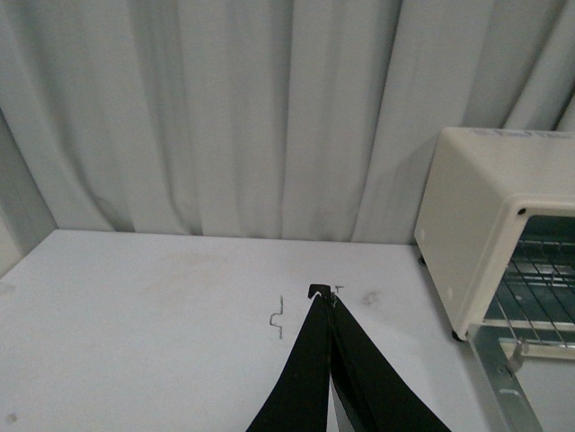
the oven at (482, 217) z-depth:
35.1 cm
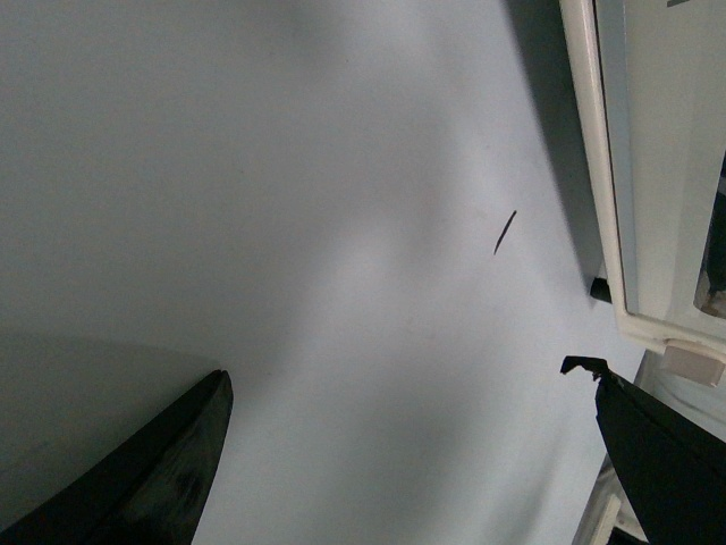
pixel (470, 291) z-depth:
18.6 cm
